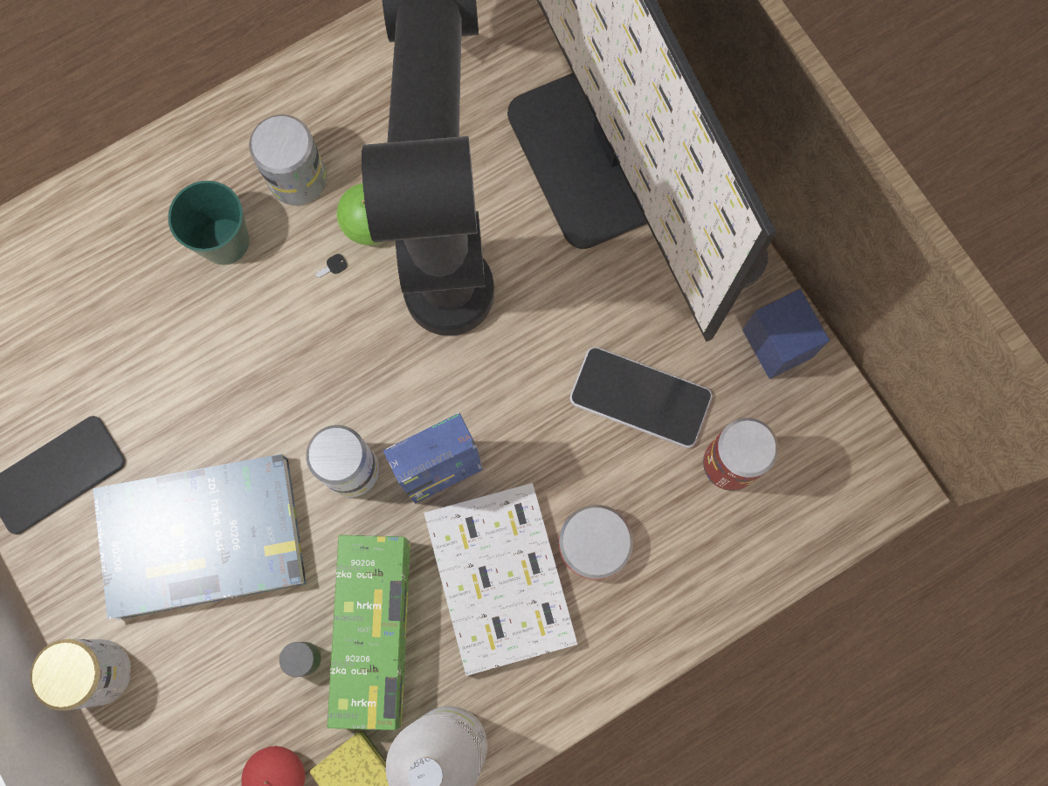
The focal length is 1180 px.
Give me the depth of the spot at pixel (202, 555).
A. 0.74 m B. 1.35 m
B.
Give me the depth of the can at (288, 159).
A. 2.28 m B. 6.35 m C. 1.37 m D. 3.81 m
C.
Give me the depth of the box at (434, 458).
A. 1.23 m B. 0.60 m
A.
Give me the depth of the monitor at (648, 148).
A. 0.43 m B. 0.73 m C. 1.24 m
C.
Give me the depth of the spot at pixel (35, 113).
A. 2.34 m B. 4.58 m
A.
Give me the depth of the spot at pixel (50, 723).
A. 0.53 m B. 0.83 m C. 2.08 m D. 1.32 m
D.
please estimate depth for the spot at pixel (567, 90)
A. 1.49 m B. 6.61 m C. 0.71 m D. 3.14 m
A.
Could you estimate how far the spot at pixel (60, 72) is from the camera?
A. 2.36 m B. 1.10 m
A.
